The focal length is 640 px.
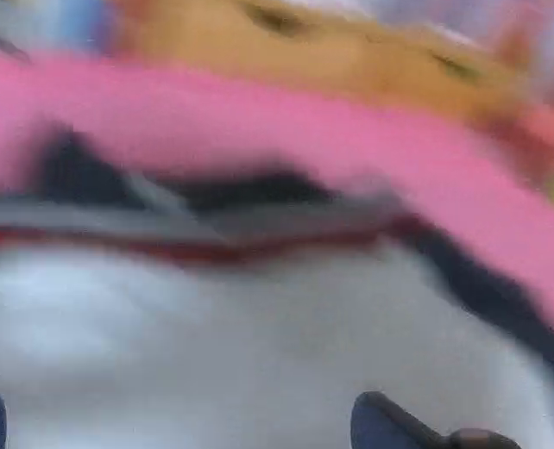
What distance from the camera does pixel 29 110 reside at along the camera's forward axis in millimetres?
423

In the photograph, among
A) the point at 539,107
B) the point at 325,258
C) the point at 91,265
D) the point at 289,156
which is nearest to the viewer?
the point at 91,265

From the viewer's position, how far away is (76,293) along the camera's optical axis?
0.261m

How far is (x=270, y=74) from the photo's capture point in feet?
1.908

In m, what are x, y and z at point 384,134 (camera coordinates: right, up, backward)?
(0.104, 0.085, -0.608)

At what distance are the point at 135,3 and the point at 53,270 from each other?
12.33 inches

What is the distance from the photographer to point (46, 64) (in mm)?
483

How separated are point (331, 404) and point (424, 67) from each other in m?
0.493

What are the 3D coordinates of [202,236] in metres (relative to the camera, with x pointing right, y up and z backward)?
(-0.037, -0.006, -0.320)

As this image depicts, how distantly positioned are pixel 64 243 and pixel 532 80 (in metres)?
0.653

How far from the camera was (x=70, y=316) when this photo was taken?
250 millimetres

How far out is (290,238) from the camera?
0.341 metres

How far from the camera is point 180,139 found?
0.463 m

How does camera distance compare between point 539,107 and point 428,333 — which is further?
point 539,107

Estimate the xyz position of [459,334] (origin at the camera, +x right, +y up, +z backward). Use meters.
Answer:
(0.098, -0.057, -0.329)

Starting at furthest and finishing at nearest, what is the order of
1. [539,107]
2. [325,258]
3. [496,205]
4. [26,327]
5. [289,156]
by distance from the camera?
[539,107] > [496,205] > [289,156] > [325,258] > [26,327]

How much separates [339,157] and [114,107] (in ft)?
0.617

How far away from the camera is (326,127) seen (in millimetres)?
571

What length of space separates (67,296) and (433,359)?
17.3 cm

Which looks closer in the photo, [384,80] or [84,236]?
[84,236]

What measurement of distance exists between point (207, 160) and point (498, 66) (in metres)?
0.427

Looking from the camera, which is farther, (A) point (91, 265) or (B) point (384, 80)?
(B) point (384, 80)

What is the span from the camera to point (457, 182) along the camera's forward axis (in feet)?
1.923
